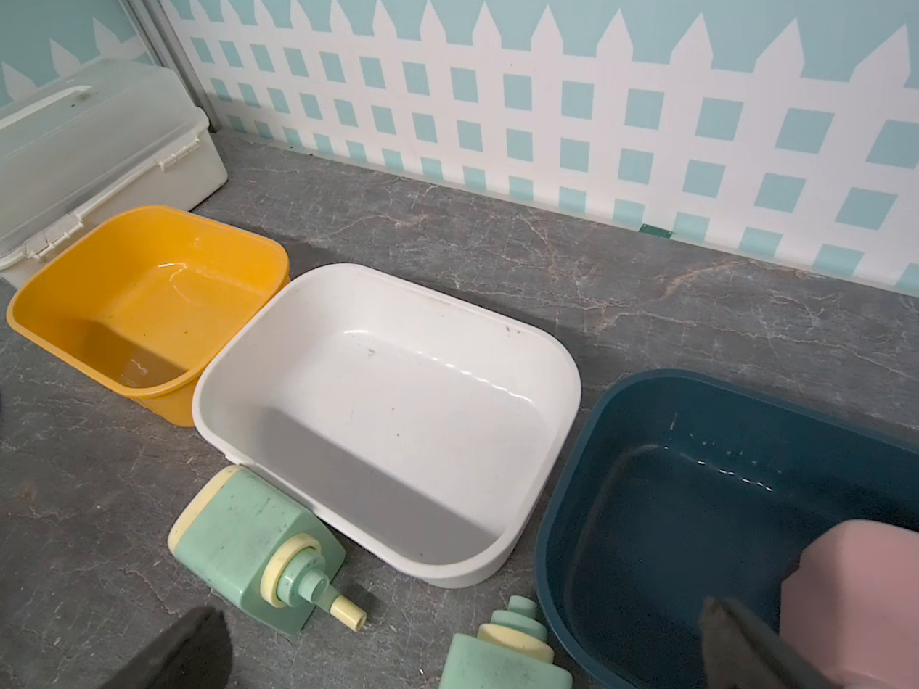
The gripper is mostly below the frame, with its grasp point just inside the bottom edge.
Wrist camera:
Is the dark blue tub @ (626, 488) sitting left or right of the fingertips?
With the gripper as reference, the dark blue tub @ (626, 488) sits to the right.
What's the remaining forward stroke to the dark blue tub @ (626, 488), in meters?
Along the gripper's pointing direction, the dark blue tub @ (626, 488) lies ahead of the fingertips by 0.19 m.
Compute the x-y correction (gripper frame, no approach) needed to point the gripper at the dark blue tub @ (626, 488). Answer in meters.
To center the dark blue tub @ (626, 488) on the tool axis, the gripper moves 0.11 m to the right and 0.12 m down.
